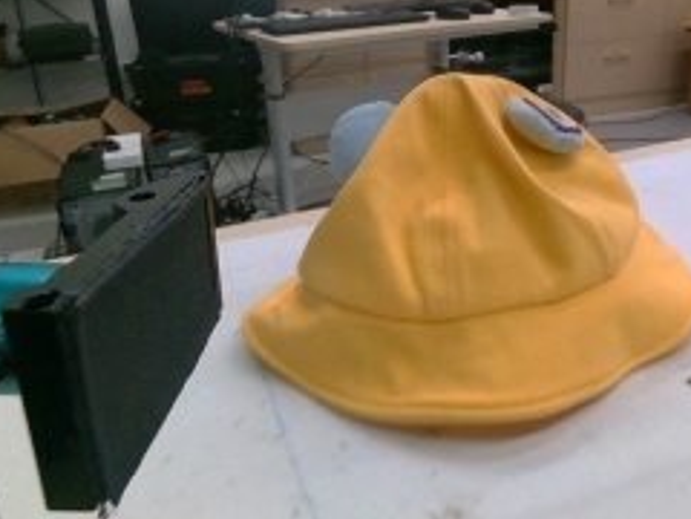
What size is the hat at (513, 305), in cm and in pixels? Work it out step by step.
Real size ≈ 14.7 cm
Edges: (341, 190), (623, 378)
Apparent size = √((623 - 341)² + (378 - 190)²) = 339 px
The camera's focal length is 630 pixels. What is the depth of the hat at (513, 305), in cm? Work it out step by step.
Distance from the camera = focal length × real size / apparent size = 630 × 14.7 / 339 = 27.3 cm
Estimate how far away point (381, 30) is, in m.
1.551
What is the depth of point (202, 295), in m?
0.091
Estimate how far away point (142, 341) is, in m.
0.074
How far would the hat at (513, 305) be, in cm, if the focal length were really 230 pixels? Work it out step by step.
Distance from the camera = focal length × real size / apparent size = 230 × 14.7 / 339 = 10.0 cm
